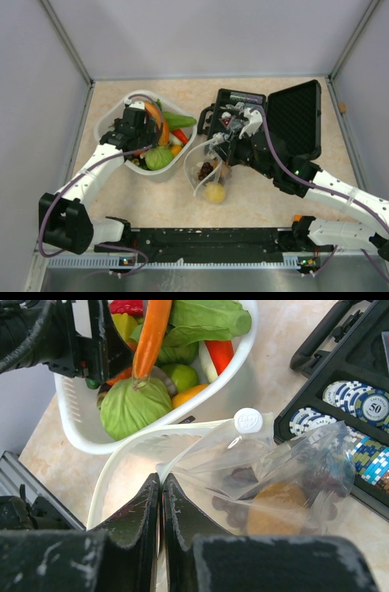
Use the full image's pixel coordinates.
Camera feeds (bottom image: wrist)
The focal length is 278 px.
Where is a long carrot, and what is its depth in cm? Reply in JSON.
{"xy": [153, 322], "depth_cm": 32.5}
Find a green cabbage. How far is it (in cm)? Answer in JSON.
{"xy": [136, 406], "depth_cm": 34.2}
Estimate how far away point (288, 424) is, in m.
0.34
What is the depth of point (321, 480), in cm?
28.1
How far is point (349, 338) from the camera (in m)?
0.33
